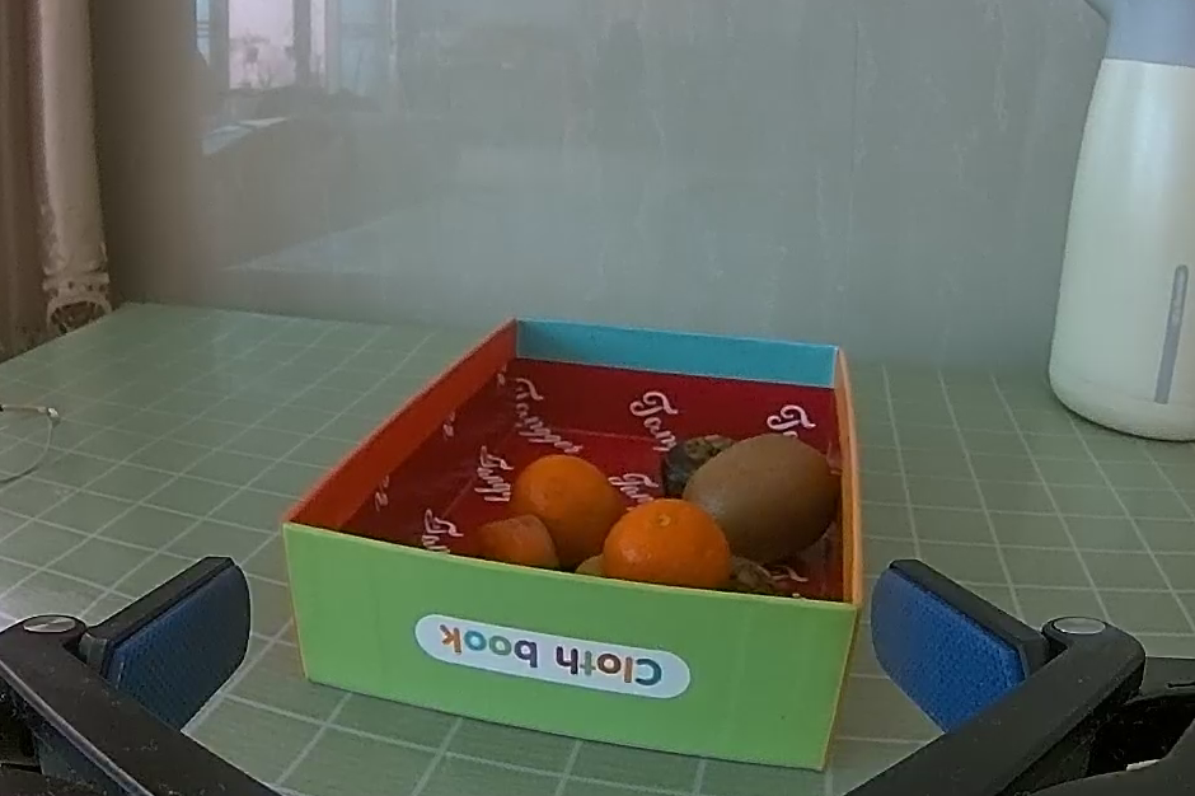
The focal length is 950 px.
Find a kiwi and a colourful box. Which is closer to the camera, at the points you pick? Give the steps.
Kiwi: at (763, 497), depth ≈ 34.6 cm
Colourful box: at (579, 650), depth ≈ 25.4 cm
Depths: 25.4 < 34.6
Closer to the camera: colourful box
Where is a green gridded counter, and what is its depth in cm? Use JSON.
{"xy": [1138, 516], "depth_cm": 39.2}
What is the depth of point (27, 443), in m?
0.457
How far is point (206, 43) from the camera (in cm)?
71.8
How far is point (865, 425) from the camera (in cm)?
51.4
